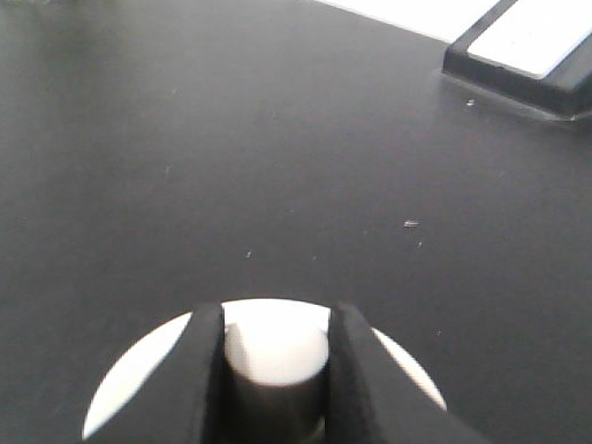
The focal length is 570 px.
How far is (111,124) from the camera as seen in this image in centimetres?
46.7

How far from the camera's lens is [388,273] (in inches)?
11.92

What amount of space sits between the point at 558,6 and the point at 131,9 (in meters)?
0.569

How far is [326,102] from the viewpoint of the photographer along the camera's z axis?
51.2 centimetres

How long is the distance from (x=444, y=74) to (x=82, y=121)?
0.352 meters

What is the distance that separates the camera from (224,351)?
0.340 feet

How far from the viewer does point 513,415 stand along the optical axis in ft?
0.748

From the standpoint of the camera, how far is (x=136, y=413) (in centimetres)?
8.1

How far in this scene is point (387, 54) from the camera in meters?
0.633

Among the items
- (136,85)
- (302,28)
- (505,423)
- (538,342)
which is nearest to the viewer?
(505,423)

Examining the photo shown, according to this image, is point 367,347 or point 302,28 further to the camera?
point 302,28

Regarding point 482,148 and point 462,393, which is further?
point 482,148

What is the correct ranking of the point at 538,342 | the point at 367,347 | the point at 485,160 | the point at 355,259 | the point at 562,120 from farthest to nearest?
the point at 562,120, the point at 485,160, the point at 355,259, the point at 538,342, the point at 367,347

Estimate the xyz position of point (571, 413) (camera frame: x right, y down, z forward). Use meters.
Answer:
(0.108, 0.075, 0.229)

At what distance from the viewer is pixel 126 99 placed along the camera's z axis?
20.25 inches

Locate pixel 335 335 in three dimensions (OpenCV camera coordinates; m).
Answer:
(0.008, 0.021, 0.106)

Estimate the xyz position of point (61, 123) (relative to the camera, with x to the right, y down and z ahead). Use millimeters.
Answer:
(-197, -83, 469)

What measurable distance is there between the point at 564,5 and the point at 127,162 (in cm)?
41.9

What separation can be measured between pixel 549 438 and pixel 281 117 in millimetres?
330

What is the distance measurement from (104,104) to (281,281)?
0.990 feet

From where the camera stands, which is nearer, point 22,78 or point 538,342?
point 538,342

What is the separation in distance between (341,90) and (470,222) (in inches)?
9.39

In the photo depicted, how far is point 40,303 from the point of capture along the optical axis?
0.921ft
